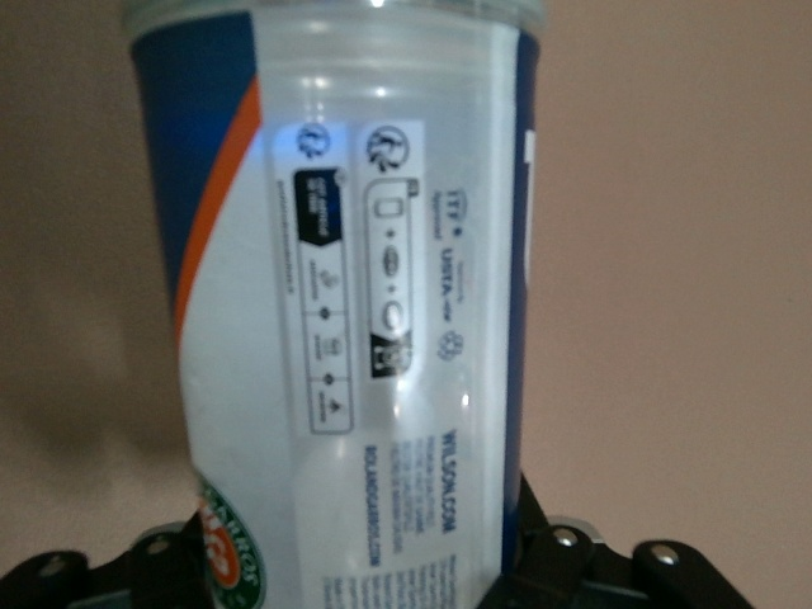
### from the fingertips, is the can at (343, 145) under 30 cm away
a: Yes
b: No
a

